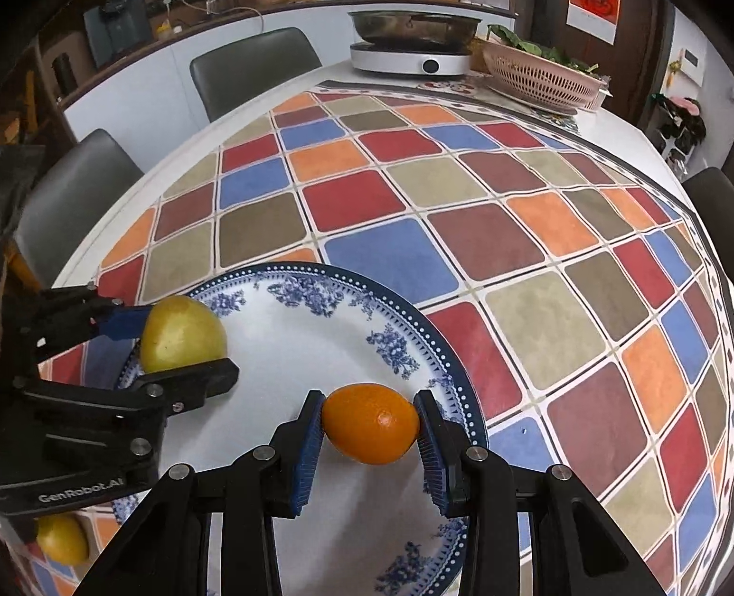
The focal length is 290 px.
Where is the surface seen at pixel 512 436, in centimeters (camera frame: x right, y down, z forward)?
(7.3, 6.8, 12.1)

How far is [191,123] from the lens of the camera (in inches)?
28.43

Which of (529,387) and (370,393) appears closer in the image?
(370,393)

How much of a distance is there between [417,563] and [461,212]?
0.221 meters

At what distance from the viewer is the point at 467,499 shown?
59 mm

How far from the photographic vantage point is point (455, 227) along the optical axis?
19.8cm

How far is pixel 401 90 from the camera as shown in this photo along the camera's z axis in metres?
0.385

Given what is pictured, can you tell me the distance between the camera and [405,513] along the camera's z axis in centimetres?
10.0

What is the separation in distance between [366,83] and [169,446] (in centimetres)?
56.0

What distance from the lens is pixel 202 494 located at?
57 millimetres

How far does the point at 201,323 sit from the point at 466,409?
0.127m

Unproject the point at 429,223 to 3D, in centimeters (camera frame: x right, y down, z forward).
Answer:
(4.4, -5.3, 20.1)

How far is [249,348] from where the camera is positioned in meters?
0.151

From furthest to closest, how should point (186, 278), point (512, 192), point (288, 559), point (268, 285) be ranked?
point (512, 192)
point (186, 278)
point (268, 285)
point (288, 559)

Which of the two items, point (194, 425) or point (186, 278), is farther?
point (186, 278)

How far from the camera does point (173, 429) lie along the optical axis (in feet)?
0.414

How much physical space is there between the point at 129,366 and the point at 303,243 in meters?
0.146

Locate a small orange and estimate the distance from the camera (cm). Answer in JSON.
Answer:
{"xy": [371, 422], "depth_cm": 9.2}
